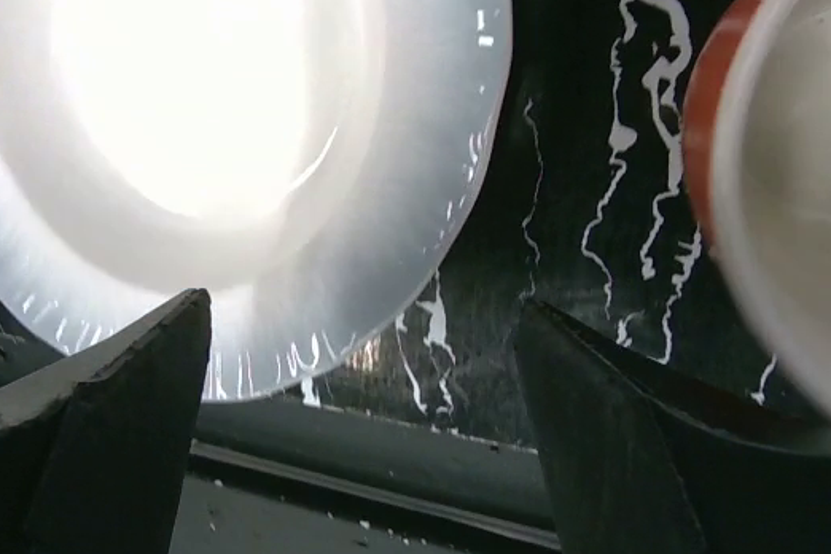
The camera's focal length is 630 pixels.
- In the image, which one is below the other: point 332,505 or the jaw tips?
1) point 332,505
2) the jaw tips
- 1)
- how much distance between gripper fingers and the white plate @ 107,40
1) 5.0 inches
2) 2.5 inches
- 1)
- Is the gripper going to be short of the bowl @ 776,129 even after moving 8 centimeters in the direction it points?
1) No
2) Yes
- 1)
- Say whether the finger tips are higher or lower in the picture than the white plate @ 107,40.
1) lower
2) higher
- 1)
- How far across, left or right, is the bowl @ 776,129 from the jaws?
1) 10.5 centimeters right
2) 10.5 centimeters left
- 1)
